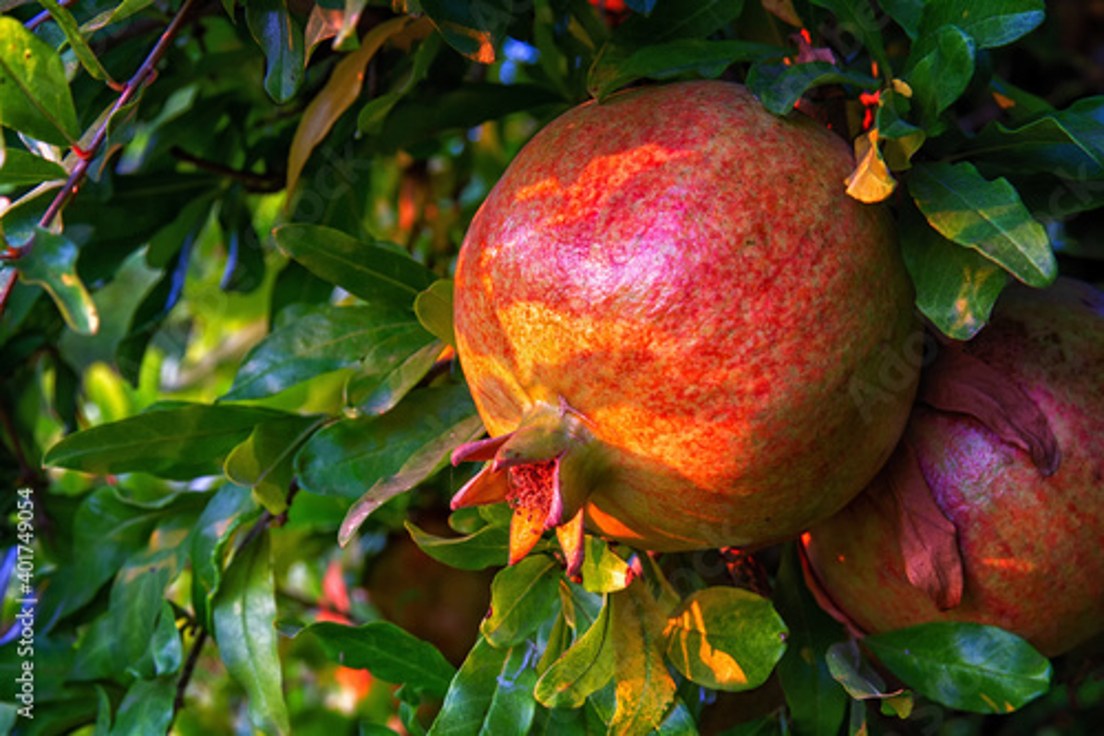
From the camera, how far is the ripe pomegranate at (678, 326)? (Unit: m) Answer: Around 0.303 m.
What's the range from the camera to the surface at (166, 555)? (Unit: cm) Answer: Around 41.7 cm.
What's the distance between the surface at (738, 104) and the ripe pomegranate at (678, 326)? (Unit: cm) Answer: Around 5.1 cm.
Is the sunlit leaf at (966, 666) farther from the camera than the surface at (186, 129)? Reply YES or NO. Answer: NO.
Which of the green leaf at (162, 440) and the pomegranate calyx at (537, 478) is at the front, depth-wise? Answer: The pomegranate calyx.
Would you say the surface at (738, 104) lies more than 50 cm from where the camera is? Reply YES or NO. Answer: NO.
